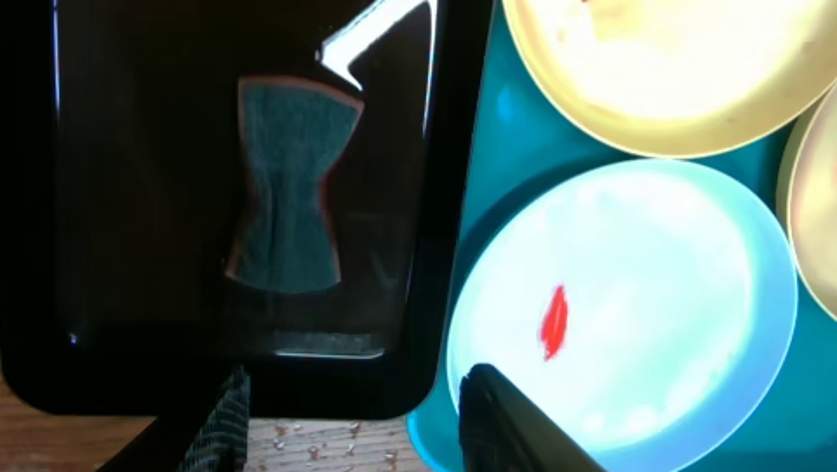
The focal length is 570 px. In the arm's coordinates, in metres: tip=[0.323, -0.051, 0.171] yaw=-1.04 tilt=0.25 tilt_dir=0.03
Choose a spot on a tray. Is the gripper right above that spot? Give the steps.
Tray: at (825, 425)
Going straight down, the gripper lands at: (311, 186)
Error right in the picture ≈ 0.314 m
Error up in the picture ≈ -0.160 m
Picture right, in the arm's axes = (cos(yaw), sin(yaw)) = (cos(-1.04), sin(-1.04)) = (0.506, -0.862)
Picture up, in the arm's axes = (-sin(yaw), cos(yaw)) = (0.862, 0.506)
Move = error right × picture right + error up × picture up = 0.314 × (0.506, -0.862) + (-0.160) × (0.862, 0.506) = (0.021, -0.352) m
Target = tip + move = (0.323, -0.051) + (0.021, -0.352) = (0.344, -0.403) m
Length of the move = √(0.021² + (-0.352)²) = 0.353 m
Lined up (within 0.02 m)? 0.353 ≥ 0.02, so no
